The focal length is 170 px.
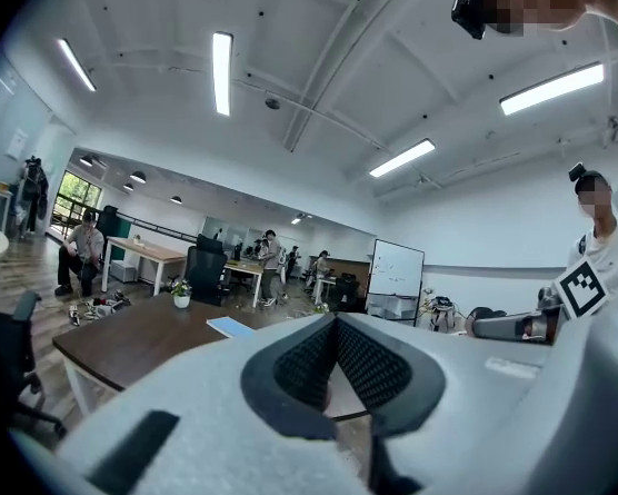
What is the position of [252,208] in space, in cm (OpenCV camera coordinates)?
(-183.5, -123.4, 530.4)

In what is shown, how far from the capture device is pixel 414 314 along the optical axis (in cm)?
278.8

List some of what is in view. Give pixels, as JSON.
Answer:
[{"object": "table", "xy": [117, 342]}]

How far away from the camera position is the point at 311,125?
2522 mm

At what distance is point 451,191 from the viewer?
2.42m

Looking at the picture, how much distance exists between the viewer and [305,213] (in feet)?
11.54

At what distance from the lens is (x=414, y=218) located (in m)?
3.24

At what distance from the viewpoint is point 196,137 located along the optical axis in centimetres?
275.6

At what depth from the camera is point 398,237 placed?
3594mm

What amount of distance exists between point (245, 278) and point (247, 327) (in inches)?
158.59

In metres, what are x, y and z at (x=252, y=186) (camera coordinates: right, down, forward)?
(-1.137, -1.193, 3.178)

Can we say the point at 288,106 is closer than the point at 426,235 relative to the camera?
Yes

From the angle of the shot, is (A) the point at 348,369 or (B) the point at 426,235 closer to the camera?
(A) the point at 348,369

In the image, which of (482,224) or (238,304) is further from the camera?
(238,304)

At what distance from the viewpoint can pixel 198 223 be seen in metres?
4.75

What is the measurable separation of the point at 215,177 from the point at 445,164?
172.14 inches

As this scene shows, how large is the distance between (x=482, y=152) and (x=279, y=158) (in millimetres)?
3875

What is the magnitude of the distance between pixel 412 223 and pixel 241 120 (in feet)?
14.28
